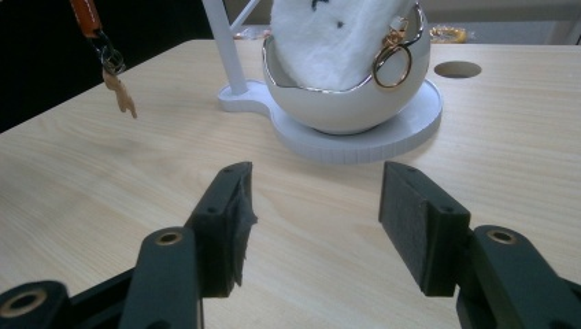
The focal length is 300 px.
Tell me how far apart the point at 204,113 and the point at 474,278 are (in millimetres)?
352

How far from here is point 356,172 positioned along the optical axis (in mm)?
243

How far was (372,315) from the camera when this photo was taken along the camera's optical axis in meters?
0.157

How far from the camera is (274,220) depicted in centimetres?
22.0

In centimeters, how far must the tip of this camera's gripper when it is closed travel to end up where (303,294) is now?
9.2

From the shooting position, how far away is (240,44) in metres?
0.573

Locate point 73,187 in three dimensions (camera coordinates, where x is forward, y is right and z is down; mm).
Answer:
(299, -219, 23)

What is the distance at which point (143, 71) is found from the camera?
540mm

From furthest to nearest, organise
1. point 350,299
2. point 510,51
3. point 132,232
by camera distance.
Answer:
point 510,51
point 132,232
point 350,299

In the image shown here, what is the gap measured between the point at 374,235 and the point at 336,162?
78mm

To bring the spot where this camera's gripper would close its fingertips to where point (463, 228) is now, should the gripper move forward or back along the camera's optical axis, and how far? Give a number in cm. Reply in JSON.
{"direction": "back", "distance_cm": 4.2}

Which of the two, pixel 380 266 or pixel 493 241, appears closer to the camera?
pixel 493 241

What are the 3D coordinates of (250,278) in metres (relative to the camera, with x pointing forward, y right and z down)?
(0.187, -0.025, 0.072)

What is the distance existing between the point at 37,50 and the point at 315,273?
3.183 feet

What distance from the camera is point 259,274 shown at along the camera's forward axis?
0.616 feet

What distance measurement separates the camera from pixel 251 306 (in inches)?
6.82

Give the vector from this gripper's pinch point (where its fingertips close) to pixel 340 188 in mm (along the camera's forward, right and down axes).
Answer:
(120, 31, 12)

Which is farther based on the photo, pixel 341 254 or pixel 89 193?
pixel 89 193

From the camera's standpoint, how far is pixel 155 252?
6.2 cm

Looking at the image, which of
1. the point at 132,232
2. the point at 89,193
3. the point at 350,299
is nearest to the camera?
the point at 350,299

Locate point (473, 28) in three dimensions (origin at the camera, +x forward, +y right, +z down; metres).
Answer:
(1.498, 0.931, -0.691)

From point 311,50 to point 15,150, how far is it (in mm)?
404

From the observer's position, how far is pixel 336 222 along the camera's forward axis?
0.209 m

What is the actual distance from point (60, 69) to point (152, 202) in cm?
82.2

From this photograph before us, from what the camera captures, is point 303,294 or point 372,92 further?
point 372,92

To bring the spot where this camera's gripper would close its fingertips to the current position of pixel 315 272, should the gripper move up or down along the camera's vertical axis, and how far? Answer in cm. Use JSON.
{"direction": "down", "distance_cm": 6.0}

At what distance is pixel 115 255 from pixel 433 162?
0.834 feet
